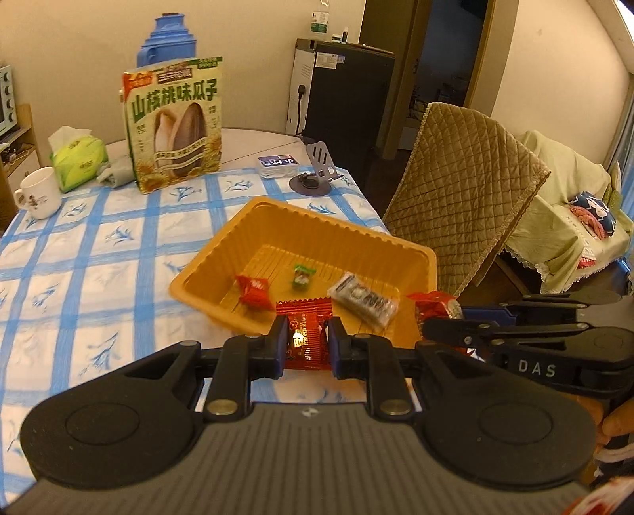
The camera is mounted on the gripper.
Measured from the camera, the small red square packet located at x=303, y=337 is 14.2 cm away.
Seen from the camera, the blue-checked tablecloth located at x=79, y=246 lies at a depth of 38.5 cm.
The distance between the lens and the orange tray located at x=277, y=214 is 42.8 cm.
The actual distance between the point at x=145, y=281 and the blue-checked tablecloth located at x=79, y=246 is close to 16.8 cm.
Relative to the point at x=278, y=388, the point at x=145, y=281 is further back by 7.6 cm.
The small red square packet located at x=303, y=337 and the point at x=278, y=388 sit about 17.7 cm from each other.
